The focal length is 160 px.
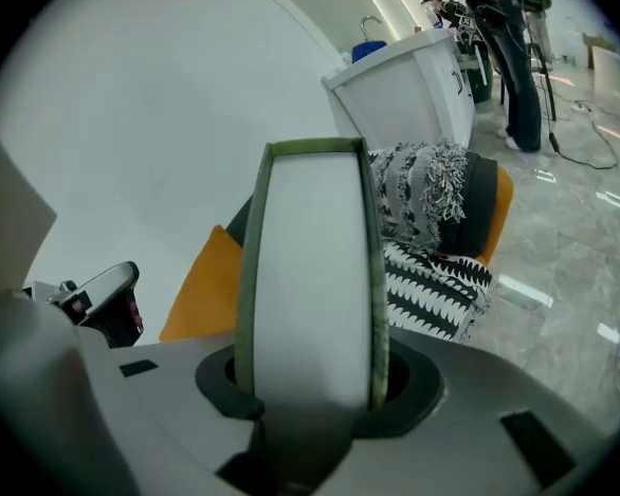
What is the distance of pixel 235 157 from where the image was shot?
20.14 inches

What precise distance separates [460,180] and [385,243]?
0.227 m

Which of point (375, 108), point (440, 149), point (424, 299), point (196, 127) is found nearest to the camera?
point (440, 149)

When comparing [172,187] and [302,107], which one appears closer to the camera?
[172,187]

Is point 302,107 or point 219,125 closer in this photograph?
point 219,125

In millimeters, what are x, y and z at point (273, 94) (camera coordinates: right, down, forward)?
(-152, -604, 478)

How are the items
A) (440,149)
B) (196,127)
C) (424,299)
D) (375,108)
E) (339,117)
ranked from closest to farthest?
(440,149), (424,299), (196,127), (375,108), (339,117)

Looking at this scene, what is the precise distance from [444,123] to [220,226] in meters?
0.893

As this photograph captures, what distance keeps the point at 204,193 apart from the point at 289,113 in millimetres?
460

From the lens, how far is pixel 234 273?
45.8cm

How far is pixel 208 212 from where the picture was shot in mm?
532

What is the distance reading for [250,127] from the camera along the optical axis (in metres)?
0.494

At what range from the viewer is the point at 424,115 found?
0.421m

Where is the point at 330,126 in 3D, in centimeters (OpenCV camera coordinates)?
(9.3, -57.3, 63.9)

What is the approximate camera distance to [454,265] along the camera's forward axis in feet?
0.842

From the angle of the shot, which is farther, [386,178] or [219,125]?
[219,125]

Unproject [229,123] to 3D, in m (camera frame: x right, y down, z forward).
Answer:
(-0.297, -0.445, 0.454)

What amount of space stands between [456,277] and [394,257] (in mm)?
144

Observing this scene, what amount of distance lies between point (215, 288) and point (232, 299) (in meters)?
0.065

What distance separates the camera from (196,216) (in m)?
0.514

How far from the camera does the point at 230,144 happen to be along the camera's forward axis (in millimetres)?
486

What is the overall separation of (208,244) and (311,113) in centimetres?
67.4

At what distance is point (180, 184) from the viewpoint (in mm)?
451
